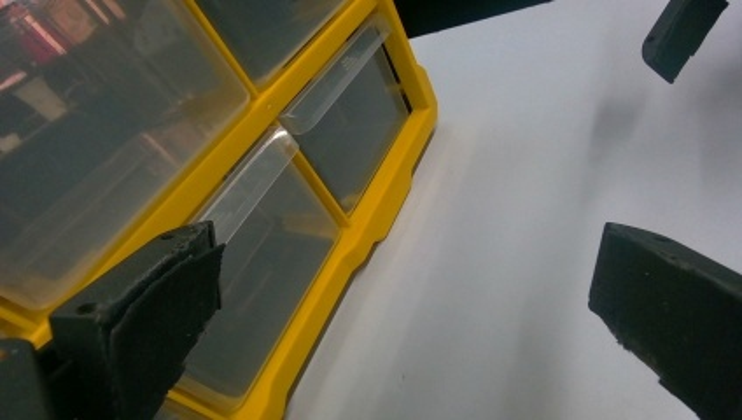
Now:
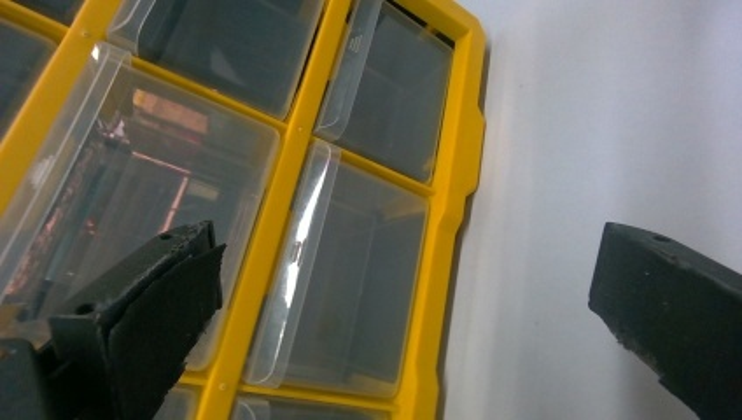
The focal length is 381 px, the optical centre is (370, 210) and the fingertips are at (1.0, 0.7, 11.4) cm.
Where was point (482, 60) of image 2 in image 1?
[428, 136]
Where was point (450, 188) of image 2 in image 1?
[367, 228]
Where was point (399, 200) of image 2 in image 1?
[312, 217]
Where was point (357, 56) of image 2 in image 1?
[345, 74]
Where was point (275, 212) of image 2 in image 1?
[207, 172]
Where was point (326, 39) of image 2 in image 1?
[326, 43]
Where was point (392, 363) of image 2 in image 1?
[244, 377]
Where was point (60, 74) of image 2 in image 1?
out of view
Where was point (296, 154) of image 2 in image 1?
[256, 127]
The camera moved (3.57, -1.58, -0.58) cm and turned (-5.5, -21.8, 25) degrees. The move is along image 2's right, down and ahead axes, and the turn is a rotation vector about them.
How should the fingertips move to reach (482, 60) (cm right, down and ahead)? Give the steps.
Match in image 1: (428, 136)
Lens distortion: small
With the camera's turn undone = (428, 136) rotated by (5.5, 21.8, -25) degrees = (538, 31)
Disparity in x = 538 − 482 = 56 px
Pixels from centre = 538 − 370 = 168 px
Depth = (focal length × move right − pixels from centre × move ahead) / disparity = (381 × 3.57 − 168 × (-0.58)) / 56 = (1360.17 − (-97.44)) / 56 = 1457.61 / 56 = 26.0 cm
Right of the camera = (x − centre x) × depth / focal length = (482 − 370) × 26.0 / 381 = 7.6 cm
Down from the camera = (y − centre y) × depth / focal length = (60 − 210) × 26.0 / 381 = -10.2 cm
From the fingertips = (right, down, depth) − fingertips = (7.6, -10.2, 26.0) − (1.0, 0.7, 11.4) = (6.6, -10.9, 14.6) cm
Between the fingers? no
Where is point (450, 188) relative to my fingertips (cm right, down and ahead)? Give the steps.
Match in image 1: (367, 228)
Lens distortion: small
With the camera's turn undone = (367, 228) rotated by (5.5, 21.8, -25) degrees = (515, 159)
Disparity in x = 515 − 450 = 65 px
Pixels from centre = 515 − 370 = 145 px
Depth = (focal length × move right − pixels from centre × move ahead) / disparity = (381 × 3.57 − 145 × (-0.58)) / 65 = (1360.17 − (-84.1)) / 65 = 1444.27 / 65 = 22.2 cm
Right of the camera = (x − centre x) × depth / focal length = (450 − 370) × 22.2 / 381 = 4.7 cm
Down from the camera = (y − centre y) × depth / focal length = (188 − 210) × 22.2 / 381 = -1.3 cm
From the fingertips = (right, down, depth) − fingertips = (4.7, -1.3, 22.2) − (1.0, 0.7, 11.4) = (3.7, -2.0, 10.8) cm
Between the fingers? no
